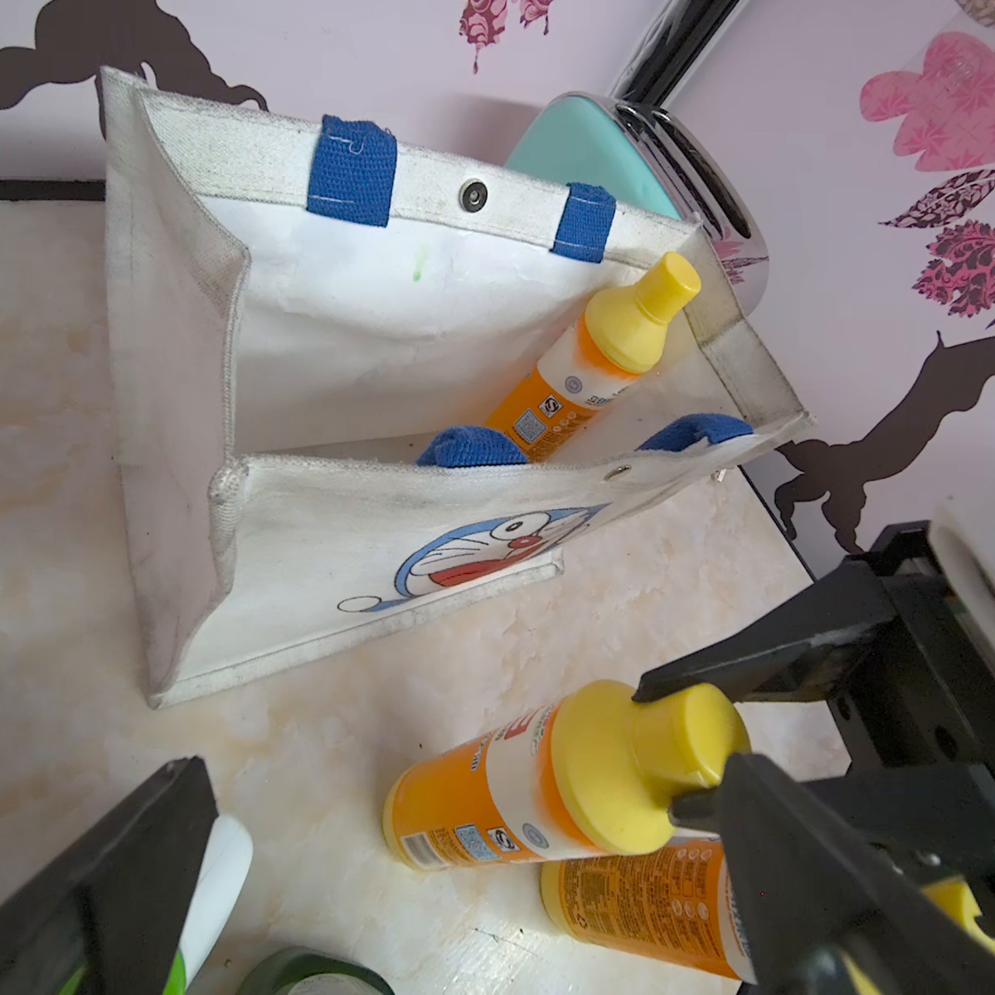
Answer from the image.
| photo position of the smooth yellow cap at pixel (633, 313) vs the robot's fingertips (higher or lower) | higher |
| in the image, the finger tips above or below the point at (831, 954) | above |
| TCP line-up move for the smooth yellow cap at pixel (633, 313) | right by 10.0cm / up by 2.2cm |
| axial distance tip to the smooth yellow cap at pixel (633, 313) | 26.4cm |
